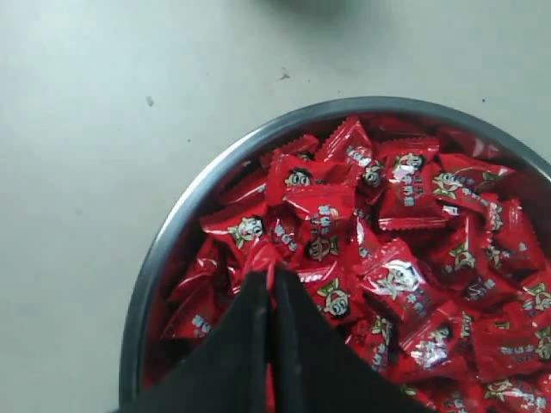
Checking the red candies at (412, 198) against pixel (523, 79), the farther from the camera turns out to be pixel (523, 79).
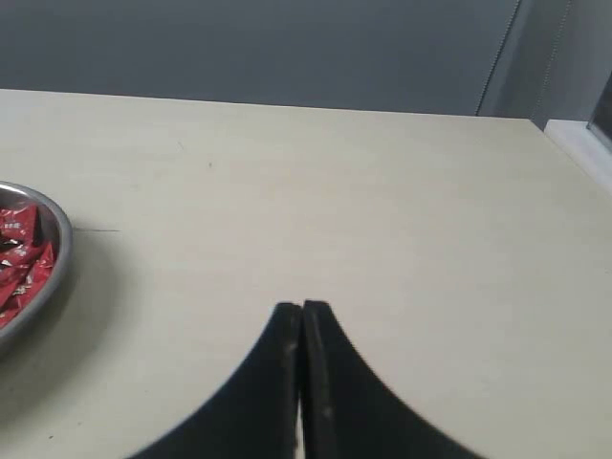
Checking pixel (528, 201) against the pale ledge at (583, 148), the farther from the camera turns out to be the pale ledge at (583, 148).
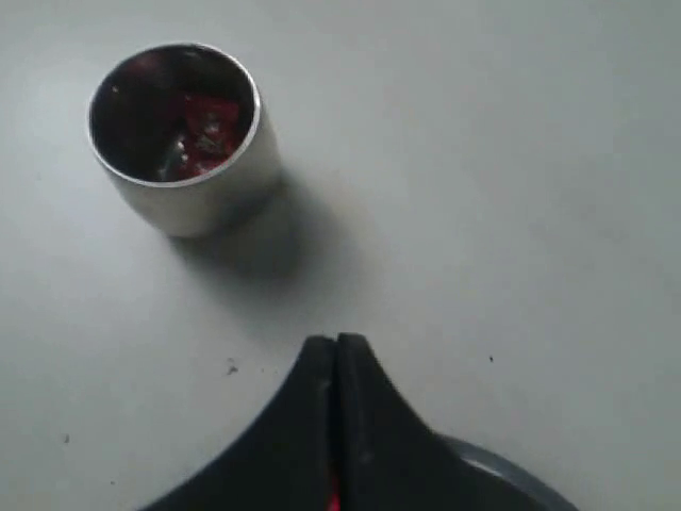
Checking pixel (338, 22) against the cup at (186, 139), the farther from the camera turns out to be pixel (338, 22).
